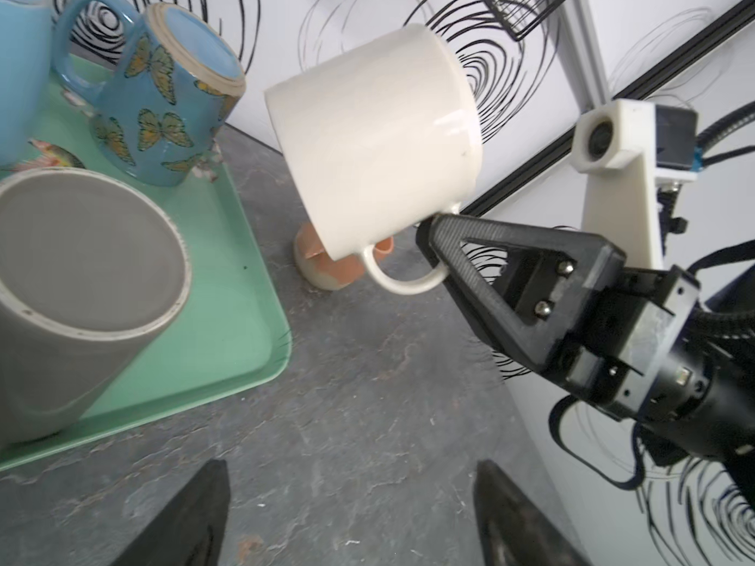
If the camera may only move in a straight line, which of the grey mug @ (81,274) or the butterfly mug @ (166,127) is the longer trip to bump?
The butterfly mug

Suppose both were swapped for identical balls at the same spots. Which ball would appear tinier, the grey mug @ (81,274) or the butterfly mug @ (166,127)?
The butterfly mug

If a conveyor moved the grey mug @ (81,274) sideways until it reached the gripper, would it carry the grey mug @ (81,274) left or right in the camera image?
Right

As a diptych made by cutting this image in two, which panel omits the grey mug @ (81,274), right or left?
Right

